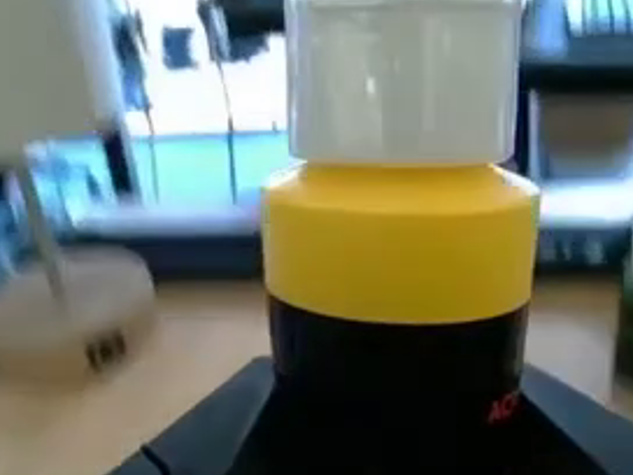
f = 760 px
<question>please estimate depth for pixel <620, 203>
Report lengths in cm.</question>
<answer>Pixel <620, 203> has a depth from the camera of 64.4cm.</answer>
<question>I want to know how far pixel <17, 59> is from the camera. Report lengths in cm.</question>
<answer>In camera coordinates, pixel <17, 59> has a depth of 44.0cm.</answer>
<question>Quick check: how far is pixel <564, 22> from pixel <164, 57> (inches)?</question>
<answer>A straight line from pixel <564, 22> to pixel <164, 57> would be 95.6in long.</answer>
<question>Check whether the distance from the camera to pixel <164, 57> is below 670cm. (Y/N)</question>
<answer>Y.</answer>
